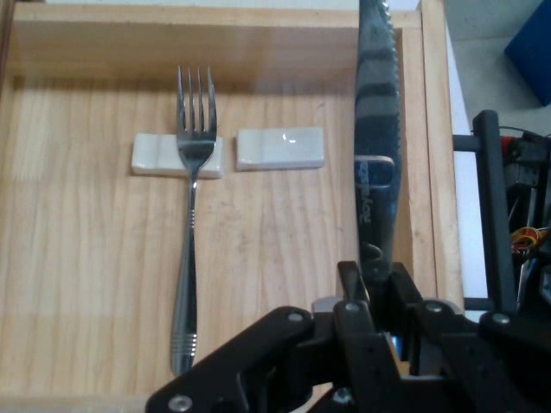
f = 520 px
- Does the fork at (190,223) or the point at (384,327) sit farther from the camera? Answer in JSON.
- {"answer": "fork at (190,223)"}
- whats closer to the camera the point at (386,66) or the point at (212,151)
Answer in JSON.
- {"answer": "point at (386,66)"}
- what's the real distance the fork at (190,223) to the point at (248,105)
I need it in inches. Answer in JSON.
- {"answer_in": 4.8}
